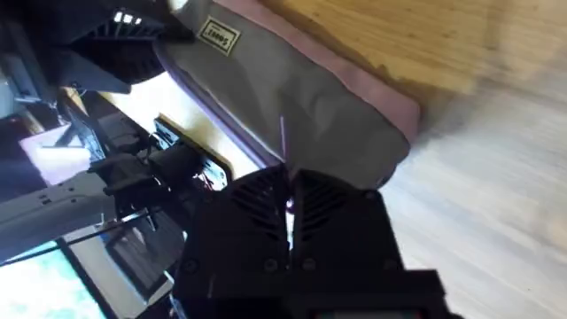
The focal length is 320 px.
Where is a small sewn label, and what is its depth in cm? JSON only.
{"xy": [219, 35], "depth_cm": 25.8}
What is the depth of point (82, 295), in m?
2.508
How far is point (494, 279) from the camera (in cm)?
26.0
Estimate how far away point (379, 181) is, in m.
0.210
